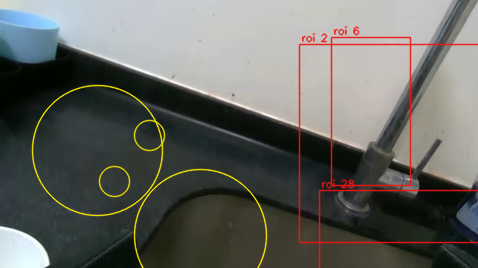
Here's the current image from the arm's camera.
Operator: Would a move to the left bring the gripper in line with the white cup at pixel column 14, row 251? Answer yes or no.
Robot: yes
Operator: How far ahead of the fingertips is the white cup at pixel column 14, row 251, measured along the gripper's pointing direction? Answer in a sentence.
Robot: Projected onto the approach axis, the distance from the fingertips to the white cup at pixel column 14, row 251 comes to 9.5cm.
